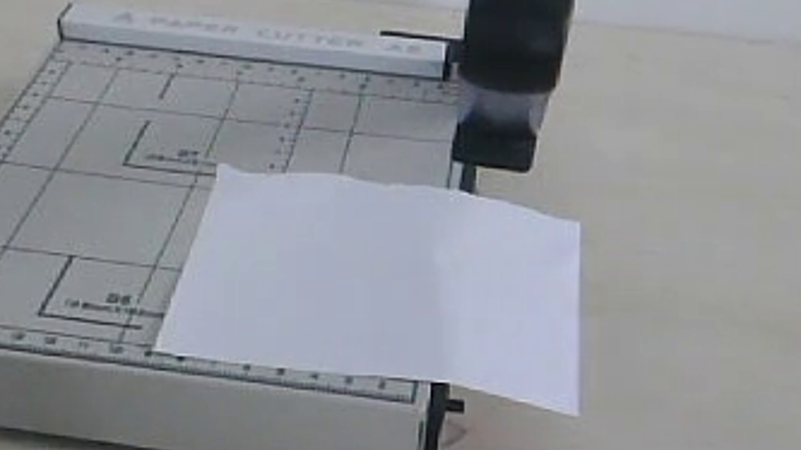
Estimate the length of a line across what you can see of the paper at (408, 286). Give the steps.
True span ≈ 12.9 cm
Endpoints: (190, 254), (578, 312)
Apparent span = √((578 − 190)² + (312 − 254)²) = 392 px
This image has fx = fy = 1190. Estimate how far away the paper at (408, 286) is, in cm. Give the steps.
Depth = focal length × true span / apparent span = 1190 × 12.9 / 392 = 39.2 cm
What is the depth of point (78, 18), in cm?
50.2
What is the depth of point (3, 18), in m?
0.605
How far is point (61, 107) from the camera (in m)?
0.463
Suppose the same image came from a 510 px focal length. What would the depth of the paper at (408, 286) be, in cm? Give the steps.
Depth = focal length × true span / apparent span = 510 × 12.9 / 392 = 16.8 cm
